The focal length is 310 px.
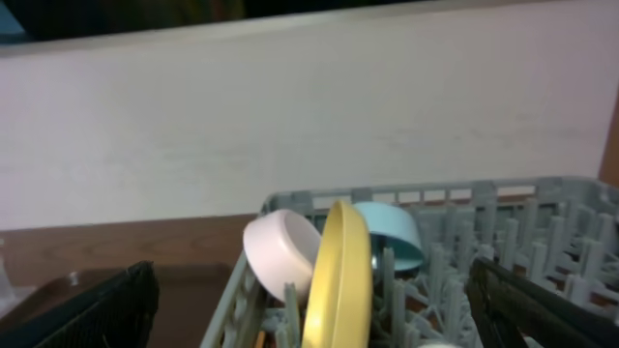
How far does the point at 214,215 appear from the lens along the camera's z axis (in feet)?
2.170

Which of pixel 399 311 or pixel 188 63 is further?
pixel 188 63

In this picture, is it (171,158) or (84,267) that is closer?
(84,267)

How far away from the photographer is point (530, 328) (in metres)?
0.070

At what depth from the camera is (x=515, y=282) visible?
7.8 centimetres

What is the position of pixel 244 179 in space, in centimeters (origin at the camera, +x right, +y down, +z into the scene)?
(-12.6, 1.4, 63.5)

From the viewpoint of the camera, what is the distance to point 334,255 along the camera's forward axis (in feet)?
1.048

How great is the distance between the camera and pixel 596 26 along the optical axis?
0.538 meters

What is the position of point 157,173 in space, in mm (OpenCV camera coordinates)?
(-304, 2, 636)

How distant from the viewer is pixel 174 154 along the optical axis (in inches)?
24.50

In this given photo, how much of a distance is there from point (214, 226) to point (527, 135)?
636mm

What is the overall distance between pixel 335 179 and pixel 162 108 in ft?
1.184

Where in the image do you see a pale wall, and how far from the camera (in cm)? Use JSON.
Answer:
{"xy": [290, 116], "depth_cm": 59.5}

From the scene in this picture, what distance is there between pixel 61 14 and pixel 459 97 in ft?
2.442

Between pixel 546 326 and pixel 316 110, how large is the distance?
1.797 feet

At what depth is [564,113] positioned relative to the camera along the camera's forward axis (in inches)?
23.03

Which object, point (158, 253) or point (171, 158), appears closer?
point (158, 253)

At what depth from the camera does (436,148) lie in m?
0.612
